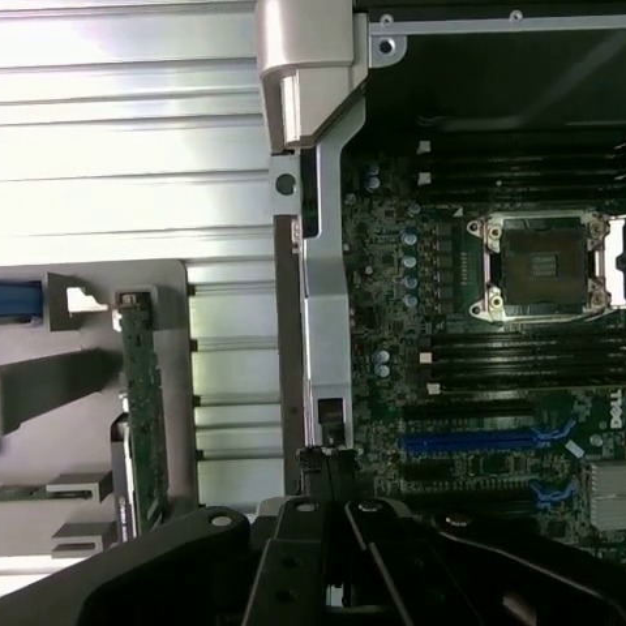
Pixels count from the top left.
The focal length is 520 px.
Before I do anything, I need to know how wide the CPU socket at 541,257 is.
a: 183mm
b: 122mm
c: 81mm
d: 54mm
c
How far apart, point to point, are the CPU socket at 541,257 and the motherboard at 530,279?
17mm
